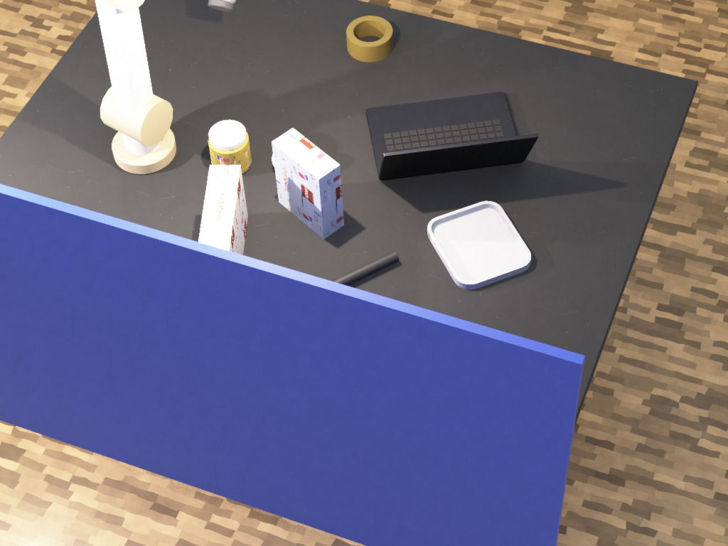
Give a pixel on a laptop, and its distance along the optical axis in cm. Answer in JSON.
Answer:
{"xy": [445, 130], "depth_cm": 320.3}

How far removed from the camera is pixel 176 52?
3414 millimetres

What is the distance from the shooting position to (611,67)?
3.330 metres

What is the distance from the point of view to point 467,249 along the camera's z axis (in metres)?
2.996

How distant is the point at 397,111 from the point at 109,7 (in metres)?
0.726

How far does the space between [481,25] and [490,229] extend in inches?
59.58

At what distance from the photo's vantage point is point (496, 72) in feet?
10.937

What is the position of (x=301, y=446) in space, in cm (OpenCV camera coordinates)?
(-13.4, 36.9, 304.6)

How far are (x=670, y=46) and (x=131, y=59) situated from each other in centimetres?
196.1

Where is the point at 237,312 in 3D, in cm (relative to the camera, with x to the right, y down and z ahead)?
(-24.4, 7.6, 274.2)

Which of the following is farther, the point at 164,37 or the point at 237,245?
the point at 164,37

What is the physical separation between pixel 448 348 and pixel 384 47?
3.400ft

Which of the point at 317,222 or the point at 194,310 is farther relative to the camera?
the point at 317,222

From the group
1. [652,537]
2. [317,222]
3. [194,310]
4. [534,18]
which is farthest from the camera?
[534,18]

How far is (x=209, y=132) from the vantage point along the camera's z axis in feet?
10.186

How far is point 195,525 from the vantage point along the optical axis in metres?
3.334

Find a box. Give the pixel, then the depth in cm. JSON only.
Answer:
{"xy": [308, 183], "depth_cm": 292.9}

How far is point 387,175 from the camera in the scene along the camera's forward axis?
3.093 m

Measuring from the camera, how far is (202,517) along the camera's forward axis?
3348 millimetres
